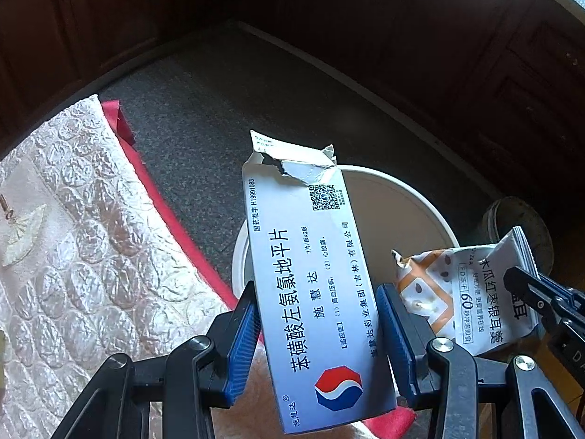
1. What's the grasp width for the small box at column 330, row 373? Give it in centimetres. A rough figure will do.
4 cm.
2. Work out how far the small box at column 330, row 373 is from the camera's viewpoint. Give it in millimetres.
94 mm.
